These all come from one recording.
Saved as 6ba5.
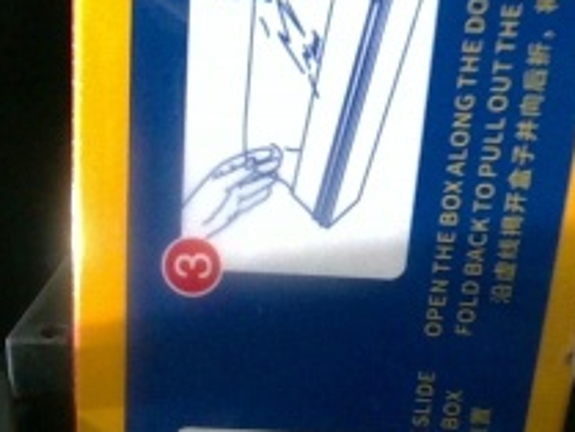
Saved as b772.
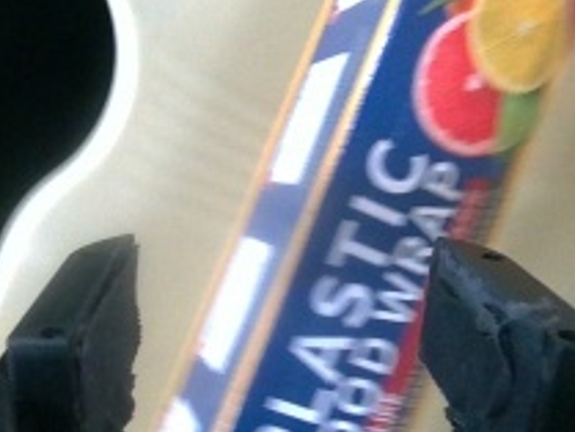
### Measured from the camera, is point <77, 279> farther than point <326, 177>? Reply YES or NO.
NO

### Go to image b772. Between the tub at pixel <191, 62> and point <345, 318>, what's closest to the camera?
point <345, 318>

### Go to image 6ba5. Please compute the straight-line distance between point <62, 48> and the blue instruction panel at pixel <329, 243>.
39.2 in

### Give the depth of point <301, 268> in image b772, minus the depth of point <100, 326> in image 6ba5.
1.6 in

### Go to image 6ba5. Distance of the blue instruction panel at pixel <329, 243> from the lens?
2.6 in

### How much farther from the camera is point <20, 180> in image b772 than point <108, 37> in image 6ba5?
5.4 in

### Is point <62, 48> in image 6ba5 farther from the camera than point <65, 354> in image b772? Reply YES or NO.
YES

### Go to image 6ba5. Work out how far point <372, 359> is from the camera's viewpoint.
2.7 in

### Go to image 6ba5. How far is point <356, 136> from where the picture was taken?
2.6 in

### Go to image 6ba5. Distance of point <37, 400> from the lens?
2.9 in

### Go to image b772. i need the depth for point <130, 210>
7.0 in

